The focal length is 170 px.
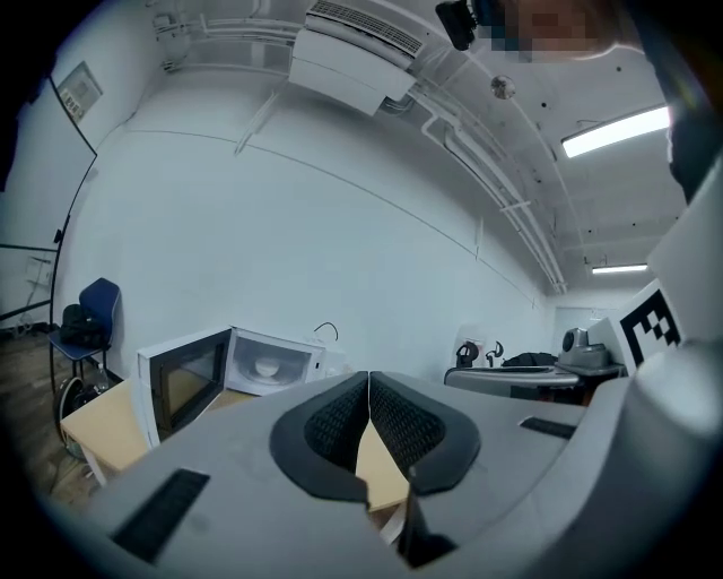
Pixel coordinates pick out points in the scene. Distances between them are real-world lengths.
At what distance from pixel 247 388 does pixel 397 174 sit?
1.810 m

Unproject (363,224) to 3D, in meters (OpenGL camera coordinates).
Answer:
(-0.001, 0.483, -1.248)

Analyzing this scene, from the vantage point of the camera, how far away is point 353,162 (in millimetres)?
1227

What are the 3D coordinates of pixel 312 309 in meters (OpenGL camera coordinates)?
(-0.339, -0.142, -1.101)

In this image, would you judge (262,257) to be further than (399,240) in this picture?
No

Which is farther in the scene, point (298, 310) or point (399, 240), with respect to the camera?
point (399, 240)

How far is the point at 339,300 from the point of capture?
1172 millimetres

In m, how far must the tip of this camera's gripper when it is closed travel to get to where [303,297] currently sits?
1.050

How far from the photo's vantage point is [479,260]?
1.787m

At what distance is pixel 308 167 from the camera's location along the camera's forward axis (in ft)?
3.583

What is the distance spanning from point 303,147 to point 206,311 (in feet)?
4.491

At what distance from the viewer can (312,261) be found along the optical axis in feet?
3.626

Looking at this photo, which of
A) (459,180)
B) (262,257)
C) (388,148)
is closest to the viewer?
(262,257)

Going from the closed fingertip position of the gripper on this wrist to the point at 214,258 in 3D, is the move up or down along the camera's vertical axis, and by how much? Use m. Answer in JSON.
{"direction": "up", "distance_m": 0.239}

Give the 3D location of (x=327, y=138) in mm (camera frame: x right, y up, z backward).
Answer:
(-304, 1252, -1142)

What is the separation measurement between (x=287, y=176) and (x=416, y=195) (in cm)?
112.9

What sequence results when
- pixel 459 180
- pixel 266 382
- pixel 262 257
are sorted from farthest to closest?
pixel 459 180, pixel 262 257, pixel 266 382

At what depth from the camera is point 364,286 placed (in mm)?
1243

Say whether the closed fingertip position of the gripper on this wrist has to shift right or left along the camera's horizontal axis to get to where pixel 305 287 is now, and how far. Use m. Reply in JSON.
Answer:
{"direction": "left", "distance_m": 0.387}

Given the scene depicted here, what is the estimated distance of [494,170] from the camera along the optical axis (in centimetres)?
115.9

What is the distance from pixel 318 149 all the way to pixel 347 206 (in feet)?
1.811

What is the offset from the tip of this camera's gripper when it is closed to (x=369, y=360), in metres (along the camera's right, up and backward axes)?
(0.042, -0.497, -1.130)

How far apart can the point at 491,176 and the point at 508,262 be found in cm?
147.9

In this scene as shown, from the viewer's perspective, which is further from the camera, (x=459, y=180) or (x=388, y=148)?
(x=459, y=180)

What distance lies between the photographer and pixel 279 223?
1022 mm

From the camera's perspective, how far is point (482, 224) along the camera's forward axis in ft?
6.120

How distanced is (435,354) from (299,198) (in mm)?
1738
